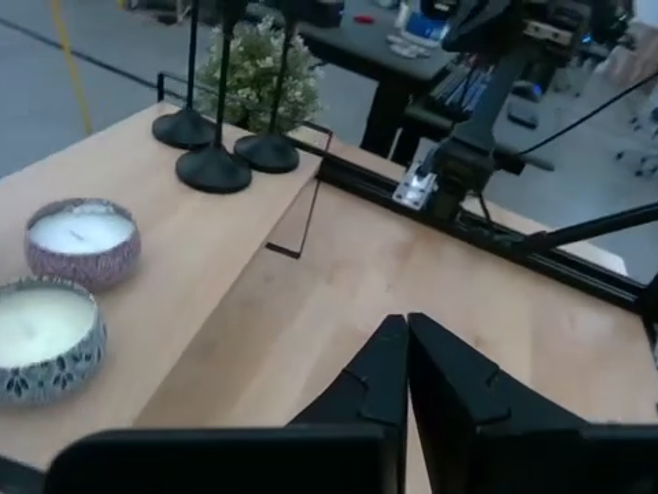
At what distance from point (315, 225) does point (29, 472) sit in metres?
0.493

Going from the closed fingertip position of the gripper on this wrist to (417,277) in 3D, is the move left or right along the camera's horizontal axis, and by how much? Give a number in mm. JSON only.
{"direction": "right", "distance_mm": 106}

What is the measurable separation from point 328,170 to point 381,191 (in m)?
0.100

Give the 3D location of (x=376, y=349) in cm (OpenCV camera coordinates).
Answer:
(0.9, 1.9, 8.3)

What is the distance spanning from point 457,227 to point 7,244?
0.592 metres

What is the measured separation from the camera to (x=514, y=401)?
0.202 ft

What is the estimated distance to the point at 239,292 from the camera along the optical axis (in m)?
0.517

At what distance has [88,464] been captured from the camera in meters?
0.037

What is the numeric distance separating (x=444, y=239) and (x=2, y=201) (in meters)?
0.565

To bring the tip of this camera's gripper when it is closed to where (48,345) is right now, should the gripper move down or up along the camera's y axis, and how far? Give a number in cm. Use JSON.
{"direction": "down", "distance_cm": 2.4}

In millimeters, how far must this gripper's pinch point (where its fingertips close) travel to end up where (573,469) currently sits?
73

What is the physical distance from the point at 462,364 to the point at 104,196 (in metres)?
0.348

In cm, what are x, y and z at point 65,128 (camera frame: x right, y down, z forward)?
(-133.6, -60.3, 234.8)

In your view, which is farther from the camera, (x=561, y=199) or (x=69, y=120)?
(x=561, y=199)

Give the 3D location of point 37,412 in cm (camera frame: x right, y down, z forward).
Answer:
(-13.4, 7.6, 21.3)

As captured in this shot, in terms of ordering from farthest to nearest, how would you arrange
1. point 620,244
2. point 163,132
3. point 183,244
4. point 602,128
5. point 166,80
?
point 602,128 > point 620,244 > point 166,80 > point 163,132 > point 183,244

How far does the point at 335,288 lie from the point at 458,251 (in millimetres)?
239

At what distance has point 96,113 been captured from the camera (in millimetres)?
2552

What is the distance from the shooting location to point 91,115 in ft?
8.204

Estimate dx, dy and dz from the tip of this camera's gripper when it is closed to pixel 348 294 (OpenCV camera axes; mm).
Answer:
(8, 39, 448)

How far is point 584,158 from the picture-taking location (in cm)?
377.1

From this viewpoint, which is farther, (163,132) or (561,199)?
(561,199)

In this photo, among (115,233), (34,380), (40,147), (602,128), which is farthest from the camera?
(602,128)

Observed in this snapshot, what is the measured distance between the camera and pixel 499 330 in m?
0.564

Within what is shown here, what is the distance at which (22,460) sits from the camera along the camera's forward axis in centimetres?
19.6

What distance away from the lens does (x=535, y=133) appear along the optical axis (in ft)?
3.456
